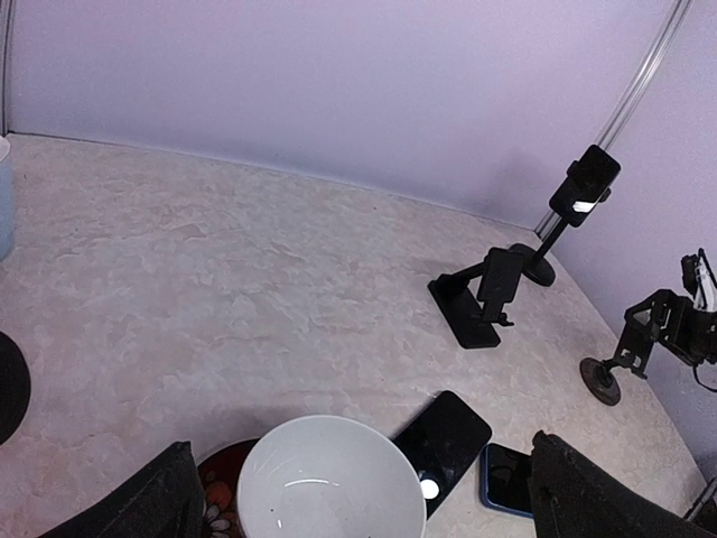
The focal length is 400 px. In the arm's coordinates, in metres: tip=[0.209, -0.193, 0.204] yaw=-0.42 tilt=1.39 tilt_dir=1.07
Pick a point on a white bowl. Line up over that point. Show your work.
White bowl: pixel (322, 476)
Going straight down, the gripper lands: below the picture
Offset right in the picture ≈ 0.040 m
Offset up in the picture ≈ 0.066 m
Picture right, in the arm's axes = (cos(yaw), sin(yaw)) = (cos(-0.42), sin(-0.42)) = (0.913, -0.408)
Picture up, in the arm's axes = (-sin(yaw), cos(yaw)) = (0.408, 0.913)
Move = offset right × picture right + offset up × picture up = 0.040 × (0.913, -0.408) + 0.066 × (0.408, 0.913) = (0.063, 0.044) m
New position = tip + move = (0.209, -0.193) + (0.063, 0.044) = (0.272, -0.149) m
Length of the move = √(0.063² + 0.044²) = 0.077 m
Lined up before the move (within 0.02 m)? 0.077 ≥ 0.02, so no
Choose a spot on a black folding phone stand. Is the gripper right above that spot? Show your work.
Black folding phone stand: pixel (472, 319)
Going straight down, the gripper lands: below the picture
Offset right in the picture ≈ 0.242 m
Offset up in the picture ≈ 0.319 m
Picture right, in the arm's axes = (cos(yaw), sin(yaw)) = (cos(-0.42), sin(-0.42)) = (0.913, -0.408)
Picture up, in the arm's axes = (-sin(yaw), cos(yaw)) = (0.408, 0.913)
Move = offset right × picture right + offset up × picture up = 0.242 × (0.913, -0.408) + 0.319 × (0.408, 0.913) = (0.351, 0.193) m
New position = tip + move = (0.209, -0.193) + (0.351, 0.193) = (0.560, 0.000) m
Length of the move = √(0.351² + 0.193²) = 0.401 m
Lined up (within 0.02 m)? 0.401 ≥ 0.02, so no
